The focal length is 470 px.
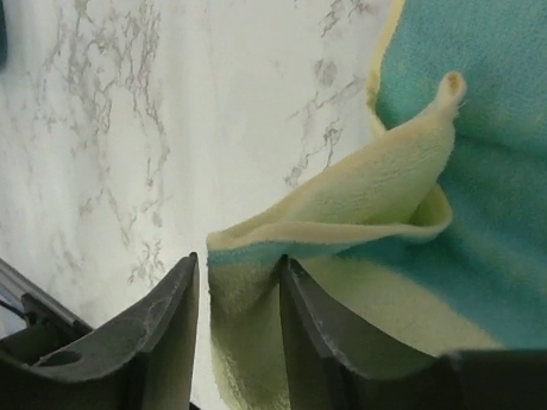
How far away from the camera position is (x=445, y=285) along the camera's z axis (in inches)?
7.36

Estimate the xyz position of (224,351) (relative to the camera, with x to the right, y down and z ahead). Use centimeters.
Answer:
(-1.6, 4.7, 14.8)

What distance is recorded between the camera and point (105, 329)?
0.09 metres

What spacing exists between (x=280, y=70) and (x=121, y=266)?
0.27 meters

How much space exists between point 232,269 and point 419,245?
89 millimetres

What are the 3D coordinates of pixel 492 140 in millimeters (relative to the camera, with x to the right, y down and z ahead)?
(83, -24, 180)

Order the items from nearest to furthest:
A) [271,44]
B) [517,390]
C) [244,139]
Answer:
[517,390] < [271,44] < [244,139]

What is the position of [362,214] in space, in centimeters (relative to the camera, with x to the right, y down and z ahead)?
(3.0, 0.3, 16.1)

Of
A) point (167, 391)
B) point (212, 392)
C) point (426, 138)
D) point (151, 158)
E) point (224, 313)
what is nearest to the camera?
point (167, 391)

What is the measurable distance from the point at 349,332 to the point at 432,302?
10.7 cm

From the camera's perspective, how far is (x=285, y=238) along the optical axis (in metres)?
0.14

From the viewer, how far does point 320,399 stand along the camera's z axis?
3.26 inches

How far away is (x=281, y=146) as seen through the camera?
0.842 feet

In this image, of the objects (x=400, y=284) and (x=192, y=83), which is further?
(x=192, y=83)

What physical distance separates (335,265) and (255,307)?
4.1cm

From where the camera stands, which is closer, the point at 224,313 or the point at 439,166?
the point at 224,313

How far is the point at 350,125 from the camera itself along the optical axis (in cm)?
22.4

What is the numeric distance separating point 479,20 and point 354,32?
5.3cm

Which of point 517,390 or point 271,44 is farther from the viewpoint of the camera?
point 271,44

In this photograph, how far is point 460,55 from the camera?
18.2 centimetres

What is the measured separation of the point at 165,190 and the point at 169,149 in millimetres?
34

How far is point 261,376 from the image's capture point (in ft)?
0.49

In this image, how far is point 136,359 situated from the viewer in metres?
0.07
